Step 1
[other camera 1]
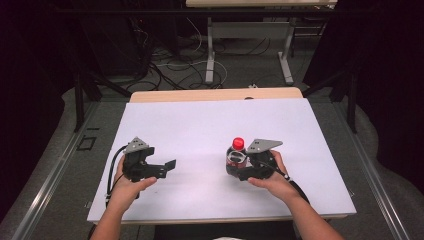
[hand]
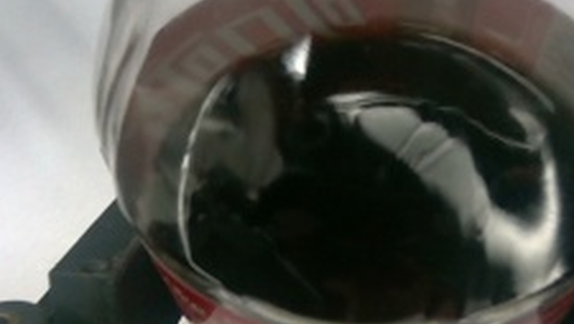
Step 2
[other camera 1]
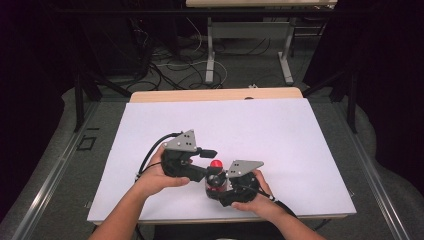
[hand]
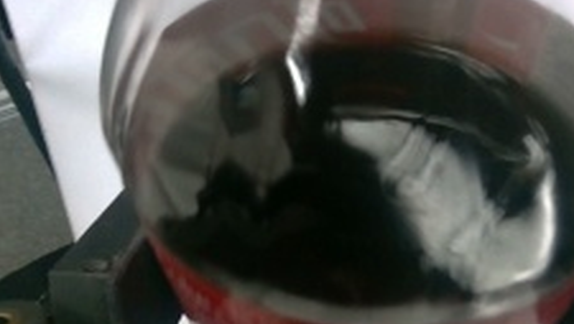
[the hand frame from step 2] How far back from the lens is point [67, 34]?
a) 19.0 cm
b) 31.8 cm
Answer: b) 31.8 cm
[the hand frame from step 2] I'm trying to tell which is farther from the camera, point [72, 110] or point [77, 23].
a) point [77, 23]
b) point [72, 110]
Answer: a) point [77, 23]
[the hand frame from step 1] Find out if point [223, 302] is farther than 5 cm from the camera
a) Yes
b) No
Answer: a) Yes
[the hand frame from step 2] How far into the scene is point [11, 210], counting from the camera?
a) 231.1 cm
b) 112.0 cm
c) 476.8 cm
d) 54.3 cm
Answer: b) 112.0 cm
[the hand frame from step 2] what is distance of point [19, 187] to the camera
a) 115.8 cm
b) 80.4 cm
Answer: a) 115.8 cm
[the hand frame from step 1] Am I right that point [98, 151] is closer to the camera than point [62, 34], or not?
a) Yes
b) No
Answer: a) Yes
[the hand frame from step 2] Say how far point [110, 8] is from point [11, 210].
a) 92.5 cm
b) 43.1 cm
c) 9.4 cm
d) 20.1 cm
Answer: a) 92.5 cm
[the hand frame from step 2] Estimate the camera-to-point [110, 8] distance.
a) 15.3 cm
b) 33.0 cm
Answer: b) 33.0 cm
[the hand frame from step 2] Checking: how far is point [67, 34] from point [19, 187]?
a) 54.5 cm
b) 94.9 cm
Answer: b) 94.9 cm
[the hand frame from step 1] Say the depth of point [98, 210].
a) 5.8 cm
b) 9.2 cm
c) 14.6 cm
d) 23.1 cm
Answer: d) 23.1 cm
